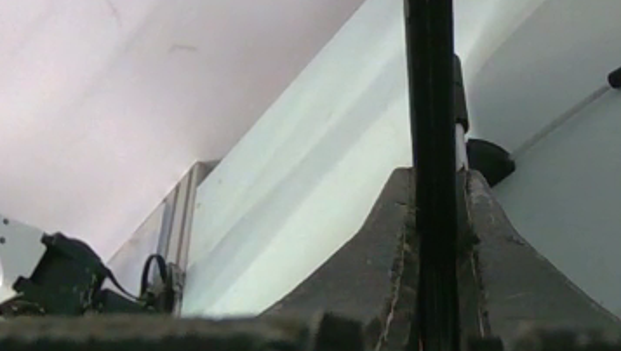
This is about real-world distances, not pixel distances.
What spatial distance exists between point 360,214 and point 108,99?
523 millimetres

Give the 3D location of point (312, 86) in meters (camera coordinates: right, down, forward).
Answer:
(0.005, -0.107, 0.893)

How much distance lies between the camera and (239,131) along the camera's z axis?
105.3 centimetres

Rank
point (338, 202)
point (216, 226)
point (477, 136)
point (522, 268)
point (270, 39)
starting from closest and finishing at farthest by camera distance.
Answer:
point (522, 268)
point (477, 136)
point (338, 202)
point (216, 226)
point (270, 39)

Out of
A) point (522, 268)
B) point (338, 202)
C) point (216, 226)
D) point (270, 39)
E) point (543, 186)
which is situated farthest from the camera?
point (270, 39)

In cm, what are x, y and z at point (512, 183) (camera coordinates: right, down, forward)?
(12.6, 0.5, 45.7)

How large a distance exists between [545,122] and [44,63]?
716 millimetres

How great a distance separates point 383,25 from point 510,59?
288 mm

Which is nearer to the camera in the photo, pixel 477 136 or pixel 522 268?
pixel 522 268

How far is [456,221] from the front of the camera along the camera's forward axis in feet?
0.350

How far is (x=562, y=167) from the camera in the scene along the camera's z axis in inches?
16.72

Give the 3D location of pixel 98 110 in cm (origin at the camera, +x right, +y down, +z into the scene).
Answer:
(-26.8, -8.8, 102.6)

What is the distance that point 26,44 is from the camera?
0.971 meters

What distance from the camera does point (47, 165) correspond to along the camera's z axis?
3.499ft

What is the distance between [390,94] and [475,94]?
0.147 meters

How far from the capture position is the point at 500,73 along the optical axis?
54.2cm

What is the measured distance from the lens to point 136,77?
1003 mm

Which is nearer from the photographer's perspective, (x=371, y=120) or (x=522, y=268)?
(x=522, y=268)

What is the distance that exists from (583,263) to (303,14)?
0.659 meters

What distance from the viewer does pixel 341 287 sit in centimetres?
8.7

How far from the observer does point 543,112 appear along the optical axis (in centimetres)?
47.1

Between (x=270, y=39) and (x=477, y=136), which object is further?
(x=270, y=39)

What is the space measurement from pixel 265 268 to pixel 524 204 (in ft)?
1.049
